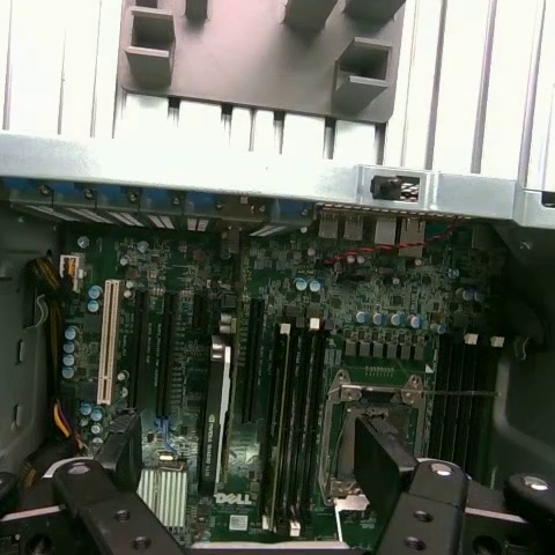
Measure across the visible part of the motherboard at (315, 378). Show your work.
True size ≈ 31.8 cm
Edge pixels: (61, 373), (493, 382)
Size in the image = √((493 − 61)² + (382 − 373)²) = 432 px
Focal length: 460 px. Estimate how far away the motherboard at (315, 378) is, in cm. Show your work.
Depth = focal length × true size ÷ size in the image = 460 × 31.8 ÷ 432 = 33.9 cm
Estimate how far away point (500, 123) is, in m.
0.355
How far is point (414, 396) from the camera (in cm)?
33.5
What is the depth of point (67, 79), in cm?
32.7
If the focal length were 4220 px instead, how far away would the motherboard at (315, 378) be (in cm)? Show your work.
Depth = focal length × true size ÷ size in the image = 4220 × 31.8 ÷ 432 = 310.6 cm
